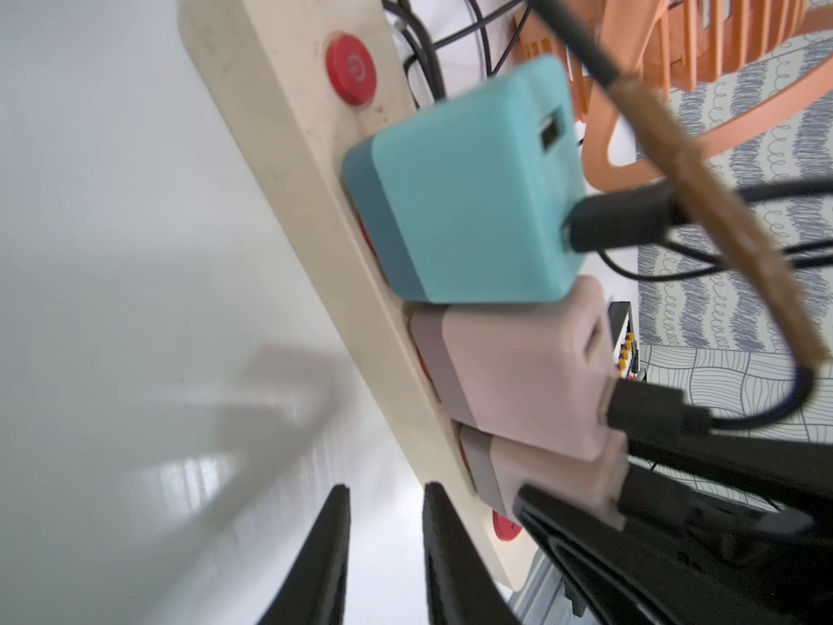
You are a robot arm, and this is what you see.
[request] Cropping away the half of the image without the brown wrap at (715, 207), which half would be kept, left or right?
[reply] Right
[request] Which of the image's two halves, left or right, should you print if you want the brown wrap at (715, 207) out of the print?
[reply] Left
